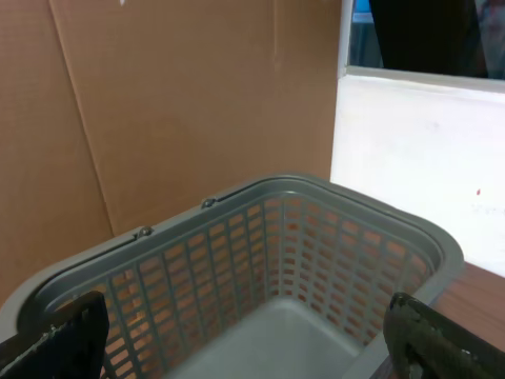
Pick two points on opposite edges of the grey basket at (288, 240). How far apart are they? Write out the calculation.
True size ≈ 42.9 cm
Edges: (34, 276), (453, 276)
Size in pixels = 453 − 34 = 419 px
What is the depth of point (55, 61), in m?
0.410
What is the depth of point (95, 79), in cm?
44.7
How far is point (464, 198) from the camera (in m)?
0.713
